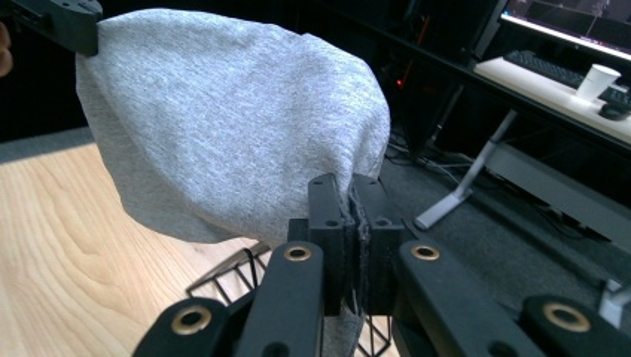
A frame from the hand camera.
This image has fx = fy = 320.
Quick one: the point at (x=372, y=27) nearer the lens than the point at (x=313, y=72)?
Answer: No.
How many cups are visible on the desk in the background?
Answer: One cup
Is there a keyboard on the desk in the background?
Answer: Yes, a dark keyboard is on the desk.
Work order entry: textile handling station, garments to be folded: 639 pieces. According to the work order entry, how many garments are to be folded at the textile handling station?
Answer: The work order entry specifies 639 pieces.
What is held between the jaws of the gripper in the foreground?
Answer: A grey piece of fabric
